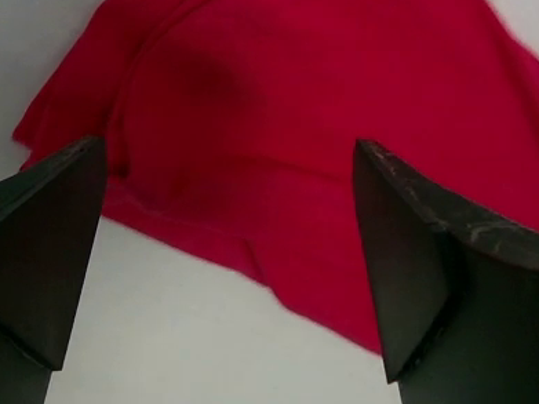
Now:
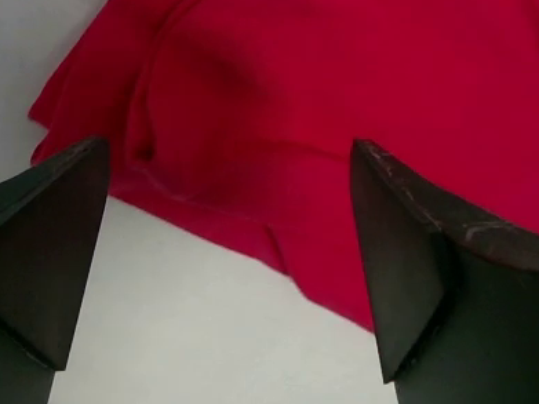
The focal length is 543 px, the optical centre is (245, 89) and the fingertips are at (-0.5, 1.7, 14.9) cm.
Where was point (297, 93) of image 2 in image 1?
[268, 112]
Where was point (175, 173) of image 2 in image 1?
[153, 189]
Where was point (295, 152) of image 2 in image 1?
[269, 168]
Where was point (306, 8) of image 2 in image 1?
[274, 34]
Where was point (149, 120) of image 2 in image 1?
[126, 140]
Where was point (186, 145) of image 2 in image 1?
[163, 162]
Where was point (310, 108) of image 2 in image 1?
[282, 126]
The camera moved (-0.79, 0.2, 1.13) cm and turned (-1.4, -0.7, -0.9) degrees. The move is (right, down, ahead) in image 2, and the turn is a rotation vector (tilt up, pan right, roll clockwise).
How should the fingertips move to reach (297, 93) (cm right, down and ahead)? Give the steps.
Match in image 1: (268, 112)
Lens distortion: small
Without the rotation = (268, 112) rotated by (1.4, 0.7, 0.9) degrees = (274, 99)
Shift in x = 274 − 297 = -23 px
Pixels from centre = 274 − 245 = 29 px
Depth = (focal length × move right − pixels from centre × move ahead) / shift = (543 × (-0.79) − 29 × 1.13) / (-23) = (-428.97 − 32.77) / (-23) = -461.74 / (-23) = 20.1 cm
Right of the camera = (x − centre x) × depth / focal length = (297 − 245) × 20.1 / 543 = 1.9 cm
Down from the camera = (y − centre y) × depth / focal length = (93 − 89) × 20.1 / 543 = 0.1 cm
From the fingertips = (right, down, depth) − fingertips = (1.9, 0.1, 20.1) − (-0.5, 1.7, 14.9) = (2.4, -1.6, 5.2) cm
If I closed now, would that point be between the fingertips? no
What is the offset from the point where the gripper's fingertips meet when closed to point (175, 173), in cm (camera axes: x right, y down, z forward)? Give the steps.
Match in image 1: (153, 189)
Lens distortion: small
Without the rotation = (153, 189) rotated by (1.4, 0.7, 0.9) degrees = (159, 174)
Shift in x = 159 − 175 = -16 px
Pixels from centre = 159 − 245 = -86 px
Depth = (focal length × move right − pixels from centre × move ahead) / shift = (543 × (-0.79) − (-86) × 1.13) / (-16) = (-428.97 − (-97.18)) / (-16) = -331.79 / (-16) = 20.7 cm
Right of the camera = (x − centre x) × depth / focal length = (175 − 245) × 20.7 / 543 = -2.7 cm
Down from the camera = (y − centre y) × depth / focal length = (173 − 89) × 20.7 / 543 = 3.2 cm
From the fingertips = (right, down, depth) − fingertips = (-2.7, 3.2, 20.7) − (-0.5, 1.7, 14.9) = (-2.2, 1.5, 5.8) cm
If I closed now, would that point be between the fingertips? no
